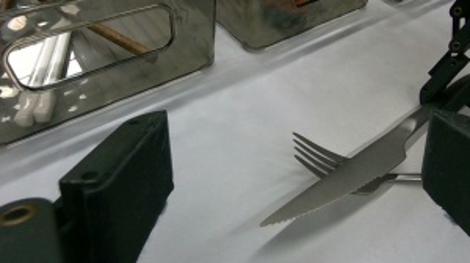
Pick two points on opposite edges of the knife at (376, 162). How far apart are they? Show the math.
Real size ≈ 2.0 cm
Opposite edges: (366, 147), (384, 173)
Size in pixels = √((384 − 366)² + (173 − 147)²) = 32 px
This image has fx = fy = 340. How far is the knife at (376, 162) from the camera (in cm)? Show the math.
Distance = focal length × real size ÷ size in pixels = 340 × 2.0 ÷ 32 = 21.2 cm
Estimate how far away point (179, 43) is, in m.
0.215
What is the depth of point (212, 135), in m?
0.209
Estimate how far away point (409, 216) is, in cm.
19.0
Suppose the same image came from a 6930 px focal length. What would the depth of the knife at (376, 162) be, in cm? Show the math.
Distance = focal length × real size ÷ size in pixels = 6930 × 2.0 ÷ 32 = 433.1 cm
